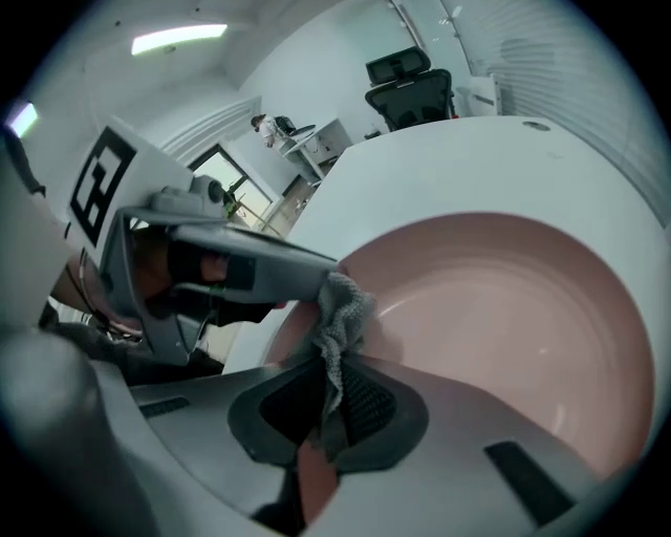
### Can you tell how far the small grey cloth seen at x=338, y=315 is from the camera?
11.2 cm

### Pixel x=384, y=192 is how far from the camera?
20.6 cm

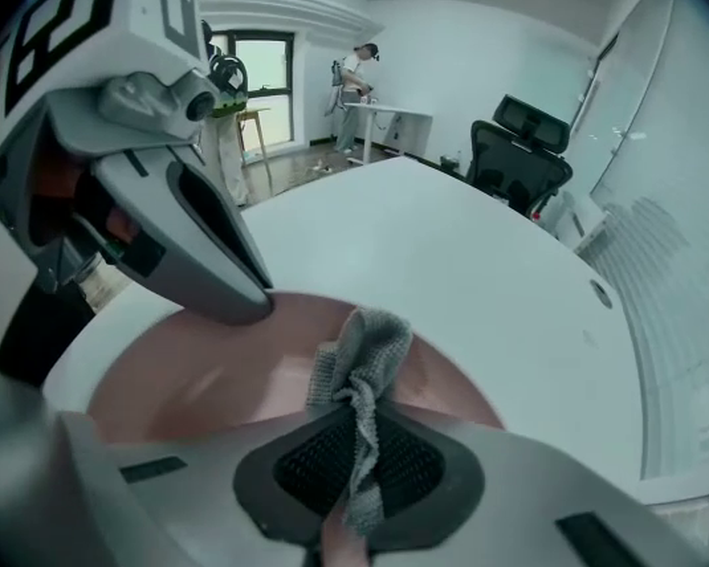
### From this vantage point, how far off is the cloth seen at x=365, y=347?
10.7 cm

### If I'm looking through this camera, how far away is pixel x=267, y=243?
20.3 cm

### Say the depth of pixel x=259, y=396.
11.0 cm

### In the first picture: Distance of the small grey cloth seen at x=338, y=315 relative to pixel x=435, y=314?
7.0 cm

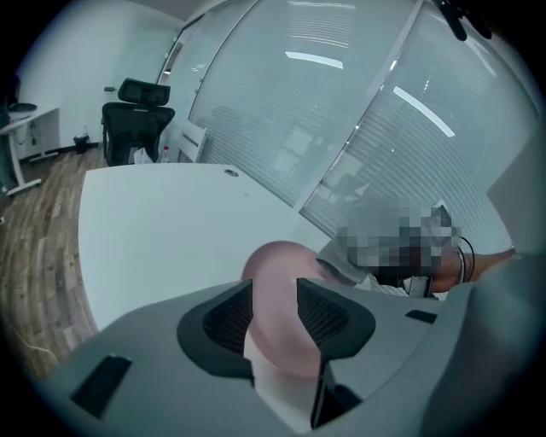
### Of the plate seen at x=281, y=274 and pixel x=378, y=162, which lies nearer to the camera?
the plate seen at x=281, y=274

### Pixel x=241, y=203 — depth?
38.1 cm

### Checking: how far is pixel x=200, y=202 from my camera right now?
29.6 cm

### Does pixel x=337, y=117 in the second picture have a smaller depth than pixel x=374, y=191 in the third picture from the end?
no

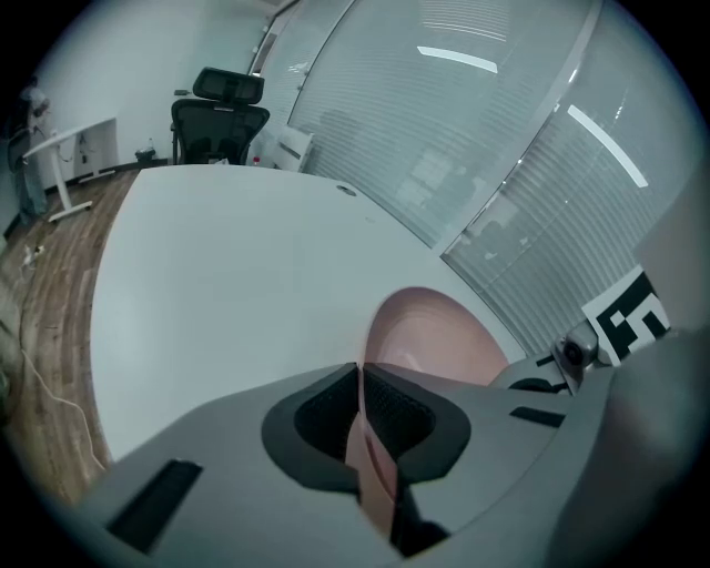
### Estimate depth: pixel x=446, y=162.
36.6 cm

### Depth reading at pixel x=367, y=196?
53.4 cm

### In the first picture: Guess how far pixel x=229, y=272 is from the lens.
6.6 cm

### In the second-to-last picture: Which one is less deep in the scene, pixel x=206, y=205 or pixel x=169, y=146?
pixel x=206, y=205

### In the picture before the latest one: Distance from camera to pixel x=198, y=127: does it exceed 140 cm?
no

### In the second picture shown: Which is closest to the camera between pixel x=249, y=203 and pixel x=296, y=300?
pixel x=296, y=300

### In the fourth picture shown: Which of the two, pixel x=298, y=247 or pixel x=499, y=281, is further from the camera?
pixel x=499, y=281

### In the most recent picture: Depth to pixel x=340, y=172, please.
60.3 cm

